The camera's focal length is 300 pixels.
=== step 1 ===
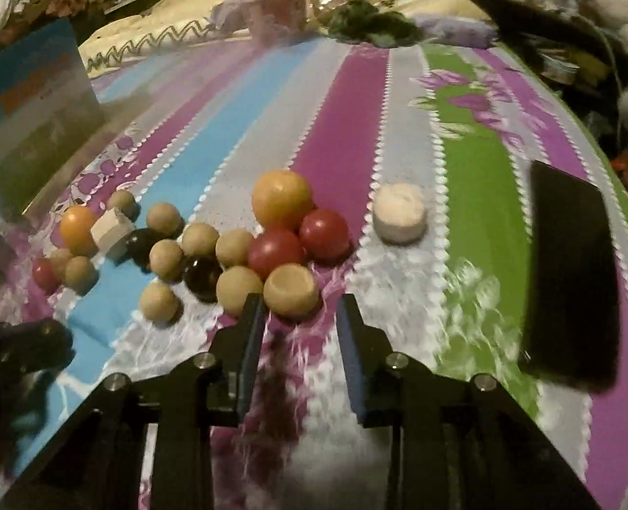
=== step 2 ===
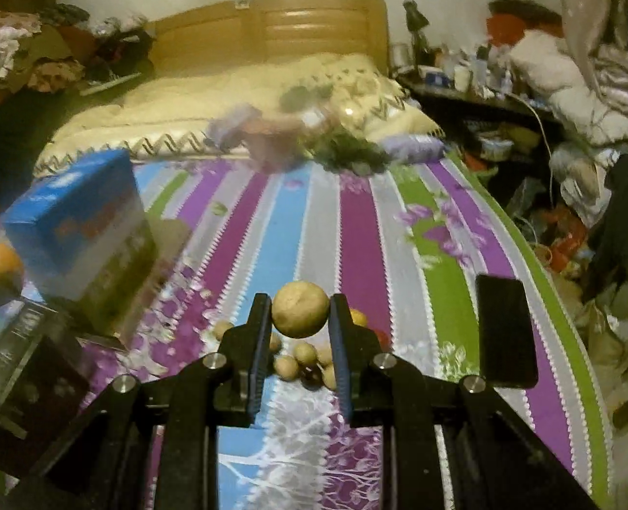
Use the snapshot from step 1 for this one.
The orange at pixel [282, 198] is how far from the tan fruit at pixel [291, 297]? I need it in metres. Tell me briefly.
It's about 0.056 m.
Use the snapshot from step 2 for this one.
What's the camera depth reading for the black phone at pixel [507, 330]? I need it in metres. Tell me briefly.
Roughly 0.293 m from the viewpoint.
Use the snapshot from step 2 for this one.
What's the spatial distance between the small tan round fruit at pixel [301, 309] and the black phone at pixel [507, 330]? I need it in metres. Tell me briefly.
It's about 0.305 m.
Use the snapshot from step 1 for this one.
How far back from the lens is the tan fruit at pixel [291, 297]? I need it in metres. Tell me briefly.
Close to 0.136 m.
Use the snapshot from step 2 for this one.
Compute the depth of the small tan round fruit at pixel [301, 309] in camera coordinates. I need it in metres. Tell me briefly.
It's about 0.114 m away.
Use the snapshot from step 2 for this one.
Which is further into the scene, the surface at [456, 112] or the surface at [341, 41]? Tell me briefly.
The surface at [341, 41] is the more distant one.
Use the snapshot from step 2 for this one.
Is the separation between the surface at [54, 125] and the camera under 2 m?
Yep.
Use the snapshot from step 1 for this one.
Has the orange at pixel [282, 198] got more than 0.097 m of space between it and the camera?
Yep.
